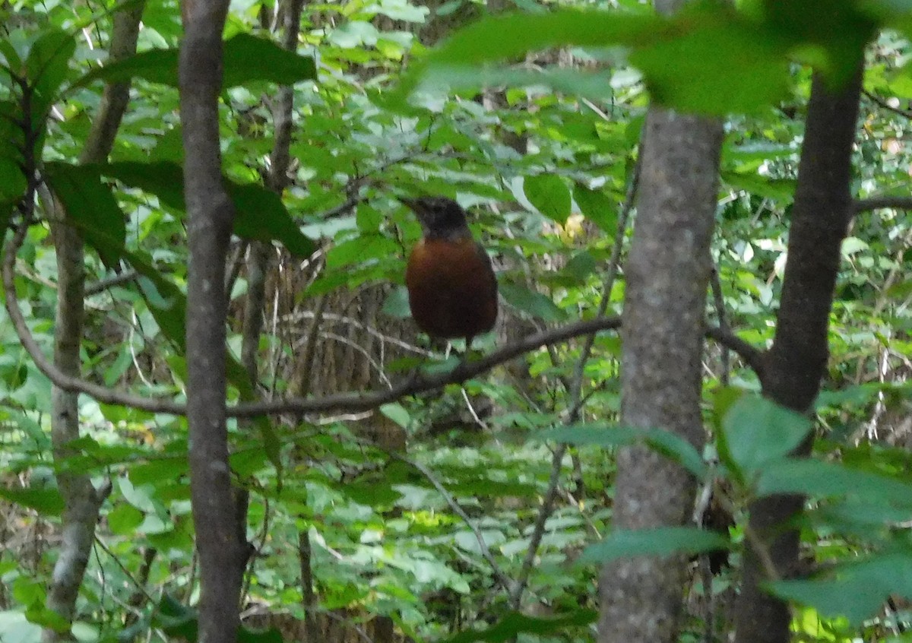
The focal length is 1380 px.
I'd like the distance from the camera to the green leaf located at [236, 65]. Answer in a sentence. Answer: Measured from the camera, the green leaf located at [236, 65] is 1.18 meters away.
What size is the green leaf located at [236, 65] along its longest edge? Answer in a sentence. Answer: In the real world, the longest dimension of the green leaf located at [236, 65] is about 0.21 meters.
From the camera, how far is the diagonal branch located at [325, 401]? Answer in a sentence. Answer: The diagonal branch located at [325, 401] appears at a camera distance of 1.30 meters.
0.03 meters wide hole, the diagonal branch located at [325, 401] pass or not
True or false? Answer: true
